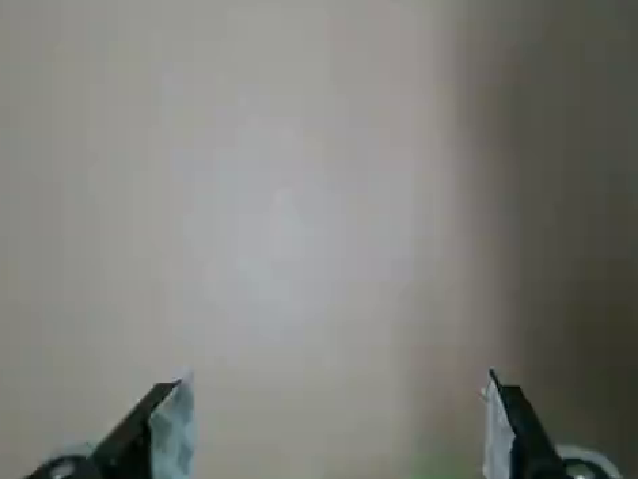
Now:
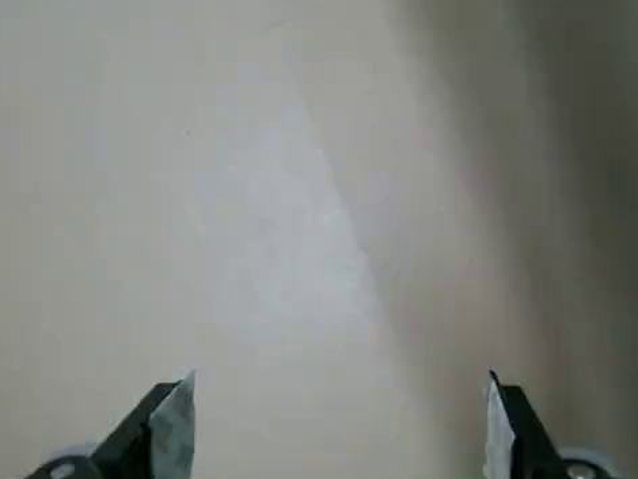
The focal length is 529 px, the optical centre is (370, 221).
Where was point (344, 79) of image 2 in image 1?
[441, 56]
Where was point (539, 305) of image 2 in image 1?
[544, 290]
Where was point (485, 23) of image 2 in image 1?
[562, 44]
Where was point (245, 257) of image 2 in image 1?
[313, 182]
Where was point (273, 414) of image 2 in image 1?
[291, 332]
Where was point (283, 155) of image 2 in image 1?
[373, 104]
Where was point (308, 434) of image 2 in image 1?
[315, 359]
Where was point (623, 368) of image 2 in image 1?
[599, 365]
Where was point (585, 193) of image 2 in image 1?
[605, 203]
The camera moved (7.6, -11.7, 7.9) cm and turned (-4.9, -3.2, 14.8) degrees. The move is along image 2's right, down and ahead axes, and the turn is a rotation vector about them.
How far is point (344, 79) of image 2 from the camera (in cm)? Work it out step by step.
Same point in image 1: (441, 56)
Lens distortion: small
Without the rotation = (441, 56) rotated by (4.9, 3.2, -14.8) degrees = (421, -13)
Disparity in y = -13 - 79 = -92 px
Pixels from centre = -13 - 221 = -234 px
Depth = (focal length * move down - pixels from centre * move ahead) / disparity = (529 * (-11.7) - (-234) * 7.9) / (-92) = (-6189.3 - (-1848.6)) / (-92) = -4340.7 / (-92) = 47.2 cm
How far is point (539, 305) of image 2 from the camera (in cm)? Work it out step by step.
Same point in image 1: (544, 290)
Lens distortion: small
Without the rotation = (544, 290) rotated by (4.9, 3.2, -14.8) degrees = (583, 195)
Disparity in y = 195 - 305 = -110 px
Pixels from centre = 195 - 221 = -26 px
Depth = (focal length * move down - pixels from centre * move ahead) / disparity = (529 * (-11.7) - (-26) * 7.9) / (-110) = (-6189.3 - (-205.4)) / (-110) = -5983.9 / (-110) = 54.4 cm
